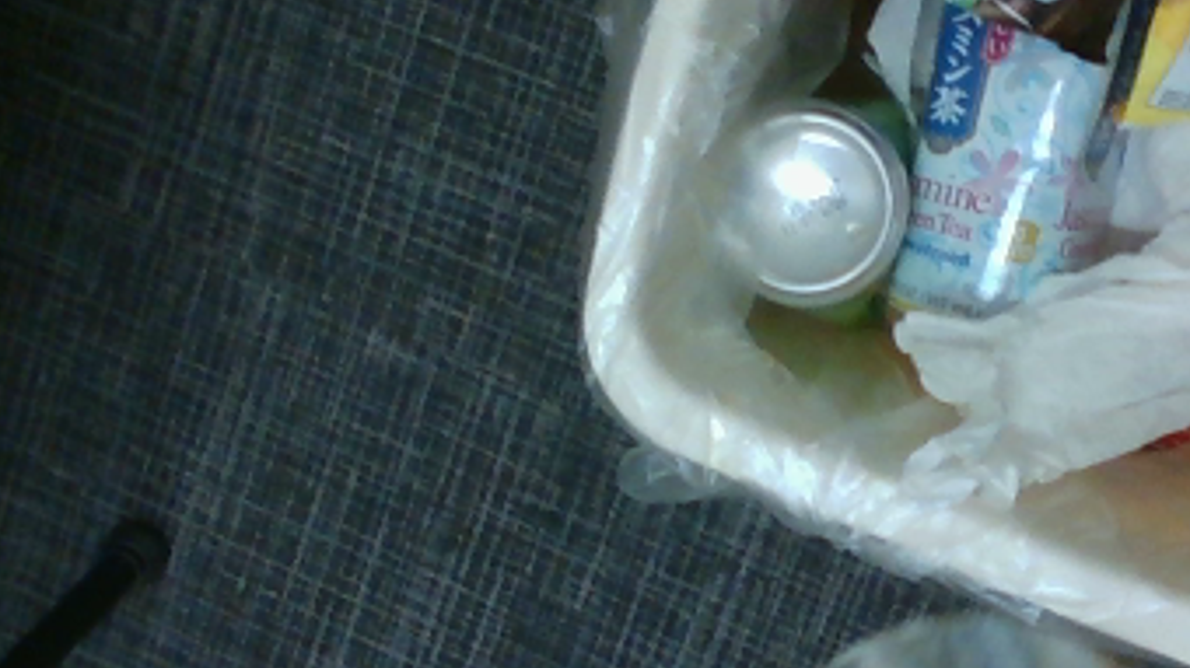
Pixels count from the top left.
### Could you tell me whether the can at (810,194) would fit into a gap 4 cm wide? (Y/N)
N

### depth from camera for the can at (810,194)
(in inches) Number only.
22.0

